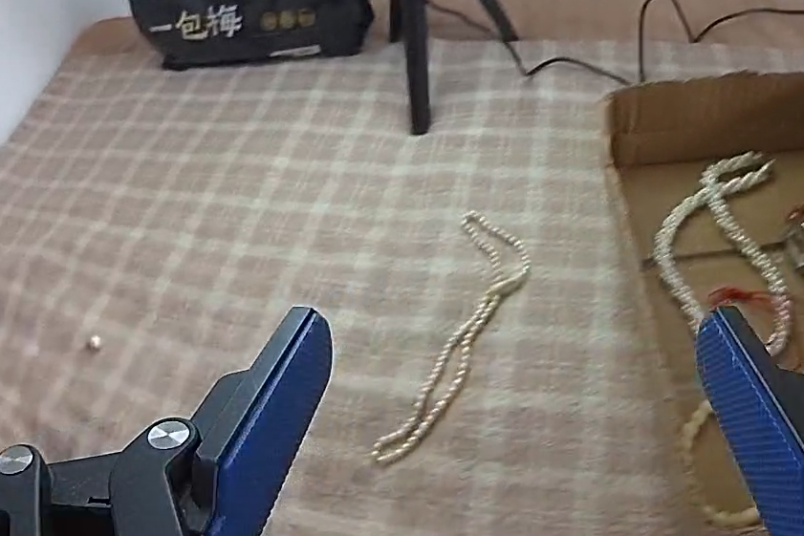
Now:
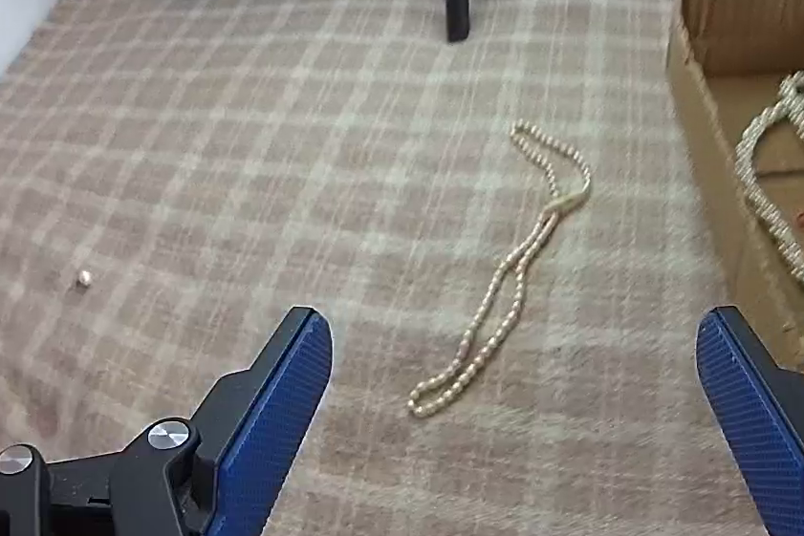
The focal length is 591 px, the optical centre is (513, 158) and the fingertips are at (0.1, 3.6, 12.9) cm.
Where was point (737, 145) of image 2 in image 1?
[655, 234]
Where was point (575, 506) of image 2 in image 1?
out of view
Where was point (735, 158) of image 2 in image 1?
[652, 246]
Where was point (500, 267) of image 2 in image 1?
[450, 340]
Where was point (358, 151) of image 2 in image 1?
[331, 237]
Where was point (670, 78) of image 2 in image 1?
[604, 170]
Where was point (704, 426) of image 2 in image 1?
[618, 474]
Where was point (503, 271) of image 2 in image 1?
[453, 344]
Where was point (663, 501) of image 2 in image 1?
[581, 535]
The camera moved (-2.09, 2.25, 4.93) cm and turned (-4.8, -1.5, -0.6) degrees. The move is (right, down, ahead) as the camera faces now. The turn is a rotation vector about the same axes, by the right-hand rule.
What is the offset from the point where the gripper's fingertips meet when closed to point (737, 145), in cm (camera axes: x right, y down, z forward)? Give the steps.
In image 1: (655, 234)
Lens distortion: too large to triangulate
Estimated depth ≈ 28.2 cm
Right of the camera ≈ 11.3 cm
Down from the camera ≈ -0.6 cm
From the fingertips = (right, down, depth) − fingertips = (11.3, -0.6, 28.2) − (0.1, 3.6, 12.9) = (11.2, -4.2, 15.3) cm
If I closed now, would that point be between the fingertips? no
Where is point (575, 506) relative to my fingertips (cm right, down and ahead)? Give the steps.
In image 1: out of view, so can't triangulate
Estimated depth ≈ 19.2 cm
Right of the camera ≈ 2.3 cm
Down from the camera ≈ 13.0 cm
From the fingertips = (right, down, depth) − fingertips = (2.3, 13.0, 19.2) − (0.1, 3.6, 12.9) = (2.2, 9.4, 6.3) cm
If I closed now, would that point be between the fingertips? no
